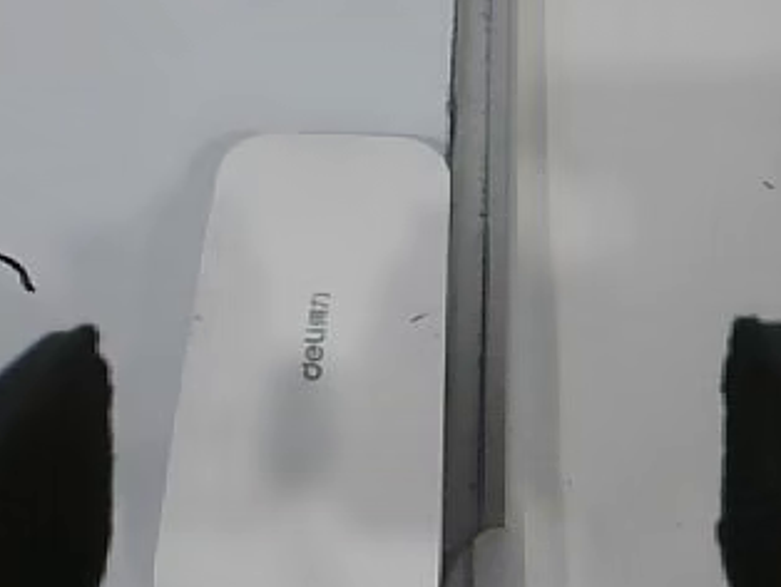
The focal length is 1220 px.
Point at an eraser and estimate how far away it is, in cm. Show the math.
Position in the image: (307, 394)
Opposite edges: (180, 386), (443, 400)
Size in the image = sqrt((443 - 180)^2 + (400 - 386)^2) = 263 px
Actual size ≈ 6.2 cm
Depth = focal length * actual size / size in the image = 1220 * 6.2 / 263 = 28.8 cm
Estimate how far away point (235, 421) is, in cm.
28.1
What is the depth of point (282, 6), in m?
0.40
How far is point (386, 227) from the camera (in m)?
0.31
